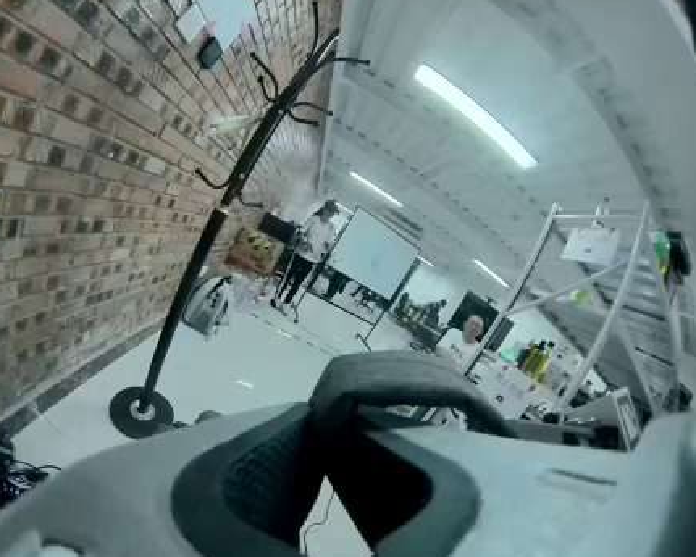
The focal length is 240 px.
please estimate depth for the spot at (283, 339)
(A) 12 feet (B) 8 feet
B
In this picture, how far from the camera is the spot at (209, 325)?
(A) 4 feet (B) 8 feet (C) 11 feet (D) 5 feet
D
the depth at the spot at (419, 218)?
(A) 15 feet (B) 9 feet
A
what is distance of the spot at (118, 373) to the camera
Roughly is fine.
3 feet
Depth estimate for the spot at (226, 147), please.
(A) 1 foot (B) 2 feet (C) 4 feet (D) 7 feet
C
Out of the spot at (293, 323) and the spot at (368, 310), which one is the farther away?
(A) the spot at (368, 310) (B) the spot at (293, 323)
A
